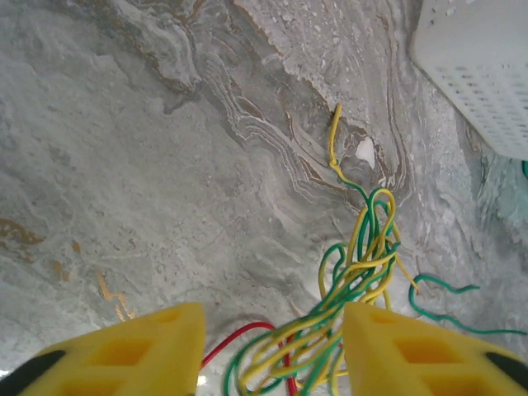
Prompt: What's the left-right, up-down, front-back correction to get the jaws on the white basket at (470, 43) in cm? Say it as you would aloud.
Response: twelve centimetres right / seven centimetres up / fifteen centimetres forward

